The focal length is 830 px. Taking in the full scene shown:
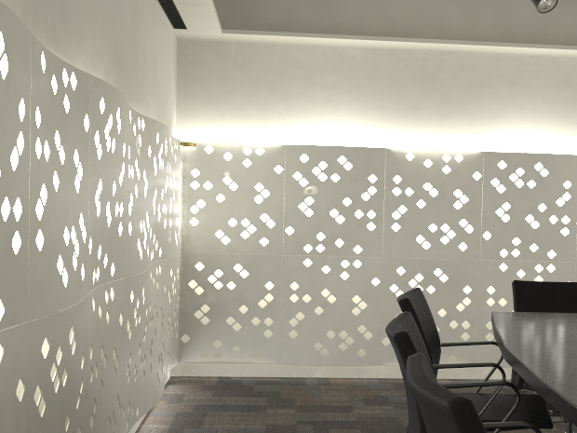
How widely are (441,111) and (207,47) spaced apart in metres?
1.47

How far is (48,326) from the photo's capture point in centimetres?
204

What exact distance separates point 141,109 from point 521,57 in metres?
2.50

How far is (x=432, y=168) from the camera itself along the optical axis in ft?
16.1

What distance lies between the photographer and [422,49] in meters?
5.01

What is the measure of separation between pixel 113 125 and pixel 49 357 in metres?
0.96

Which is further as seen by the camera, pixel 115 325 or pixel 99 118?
pixel 115 325

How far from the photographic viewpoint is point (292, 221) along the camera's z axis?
4898 millimetres

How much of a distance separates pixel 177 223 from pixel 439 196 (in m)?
1.55

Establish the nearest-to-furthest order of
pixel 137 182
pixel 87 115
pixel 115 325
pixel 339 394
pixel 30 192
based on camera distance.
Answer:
pixel 30 192 → pixel 87 115 → pixel 115 325 → pixel 137 182 → pixel 339 394

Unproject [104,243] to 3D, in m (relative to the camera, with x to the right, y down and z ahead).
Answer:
(-0.61, 0.09, 2.80)

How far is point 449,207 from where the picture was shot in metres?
4.91

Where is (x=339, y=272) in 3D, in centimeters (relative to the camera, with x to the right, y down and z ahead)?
(30, 33, 492)

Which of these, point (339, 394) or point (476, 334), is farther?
point (476, 334)

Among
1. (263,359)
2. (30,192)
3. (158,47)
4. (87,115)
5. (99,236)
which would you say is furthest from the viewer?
(263,359)

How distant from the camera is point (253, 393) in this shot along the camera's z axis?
459 cm

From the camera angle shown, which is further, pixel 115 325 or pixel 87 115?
pixel 115 325

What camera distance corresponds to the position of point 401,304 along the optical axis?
2620 millimetres

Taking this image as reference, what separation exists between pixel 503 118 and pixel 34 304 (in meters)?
3.73

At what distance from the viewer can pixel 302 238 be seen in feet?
16.1

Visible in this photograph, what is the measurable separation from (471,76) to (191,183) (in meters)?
1.83

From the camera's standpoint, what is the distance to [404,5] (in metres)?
5.03

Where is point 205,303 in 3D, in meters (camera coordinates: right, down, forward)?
(-0.49, 0.51, 4.89)
